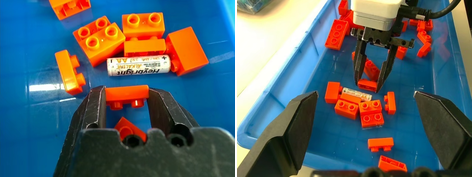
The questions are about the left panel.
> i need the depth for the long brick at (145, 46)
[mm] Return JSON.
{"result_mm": 104}
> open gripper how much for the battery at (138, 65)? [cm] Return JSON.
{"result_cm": 1.2}
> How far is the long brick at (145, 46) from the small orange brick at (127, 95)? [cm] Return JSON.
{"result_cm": 3.7}
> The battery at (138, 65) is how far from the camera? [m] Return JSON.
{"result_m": 0.103}
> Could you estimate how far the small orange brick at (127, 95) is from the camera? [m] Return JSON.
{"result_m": 0.100}
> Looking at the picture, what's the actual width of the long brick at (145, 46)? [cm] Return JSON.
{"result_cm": 1.1}
